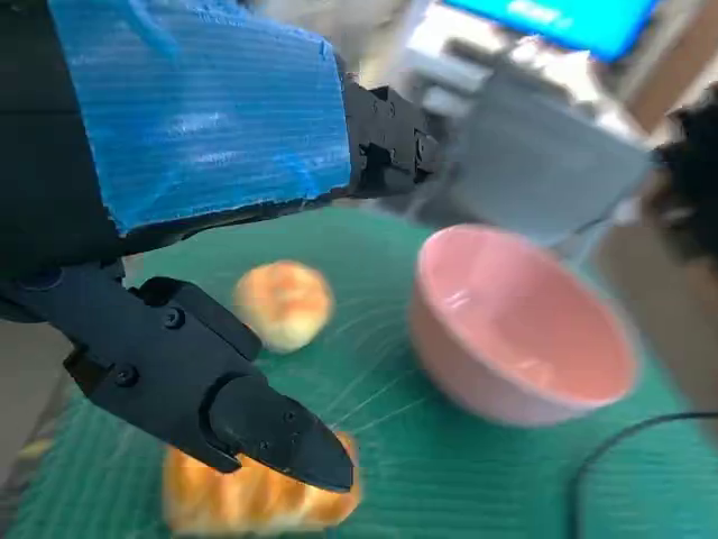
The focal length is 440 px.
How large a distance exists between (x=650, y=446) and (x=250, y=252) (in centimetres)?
42.2

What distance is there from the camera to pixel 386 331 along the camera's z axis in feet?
1.35

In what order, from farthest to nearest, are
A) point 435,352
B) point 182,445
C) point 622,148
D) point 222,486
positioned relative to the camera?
point 622,148
point 435,352
point 222,486
point 182,445

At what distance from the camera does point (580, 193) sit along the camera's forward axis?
110.9 cm

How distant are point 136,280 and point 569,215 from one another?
1.10m

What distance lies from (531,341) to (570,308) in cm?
4.9

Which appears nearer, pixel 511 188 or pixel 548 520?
pixel 548 520

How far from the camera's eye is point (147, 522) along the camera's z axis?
0.24m

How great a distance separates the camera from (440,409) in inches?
14.28

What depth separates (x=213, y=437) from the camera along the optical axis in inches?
3.35

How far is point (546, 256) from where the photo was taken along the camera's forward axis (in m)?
0.44

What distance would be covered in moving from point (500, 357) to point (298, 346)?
0.668 feet

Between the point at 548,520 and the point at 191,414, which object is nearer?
the point at 191,414

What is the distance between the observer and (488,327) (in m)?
0.45

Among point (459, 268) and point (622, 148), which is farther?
point (622, 148)

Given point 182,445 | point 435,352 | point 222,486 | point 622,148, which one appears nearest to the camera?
point 182,445

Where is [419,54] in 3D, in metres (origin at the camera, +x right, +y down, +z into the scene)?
(0.162, -0.573, 1.151)

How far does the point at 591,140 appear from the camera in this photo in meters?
1.02

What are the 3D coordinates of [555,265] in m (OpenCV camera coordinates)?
(0.198, -0.007, 0.437)

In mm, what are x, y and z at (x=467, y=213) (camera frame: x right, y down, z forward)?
(308, -164, 1236)

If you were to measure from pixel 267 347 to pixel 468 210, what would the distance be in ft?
3.25

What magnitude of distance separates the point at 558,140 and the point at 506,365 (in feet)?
2.67

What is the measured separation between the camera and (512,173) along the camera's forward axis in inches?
44.29
